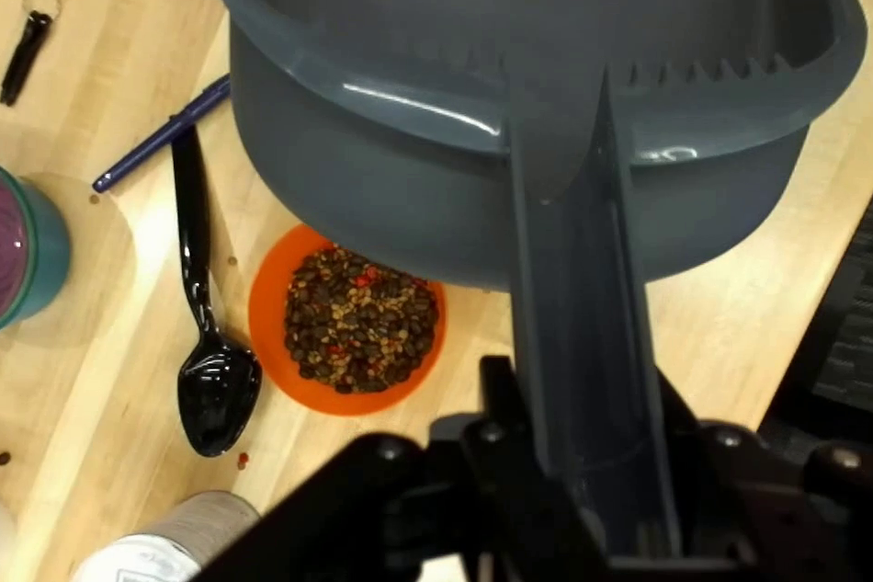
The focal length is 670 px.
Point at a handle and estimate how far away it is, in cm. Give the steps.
Position in the image: (187, 147)
Endpoints: (186, 130), (201, 332)
Size in the image = √((201 - 186)² + (332 - 130)²) = 203 px
Actual size ≈ 13.8 cm
Distance = focal length · actual size / size in the image = 670 · 13.8 / 203 = 45.5 cm
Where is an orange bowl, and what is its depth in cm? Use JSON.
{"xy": [334, 405], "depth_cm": 41.6}
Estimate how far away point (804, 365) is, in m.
1.348
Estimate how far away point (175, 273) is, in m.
0.467
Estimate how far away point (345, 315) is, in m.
0.432
